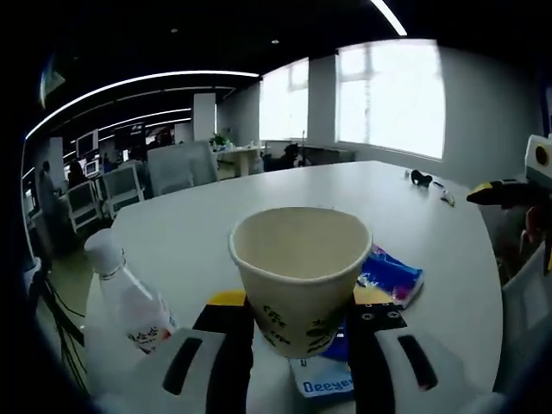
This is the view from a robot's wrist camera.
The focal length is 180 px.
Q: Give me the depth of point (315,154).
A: about 2.77m
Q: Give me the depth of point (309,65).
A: about 2.59m
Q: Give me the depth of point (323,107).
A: about 2.71m
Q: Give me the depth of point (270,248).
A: about 0.12m
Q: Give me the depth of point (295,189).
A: about 0.76m
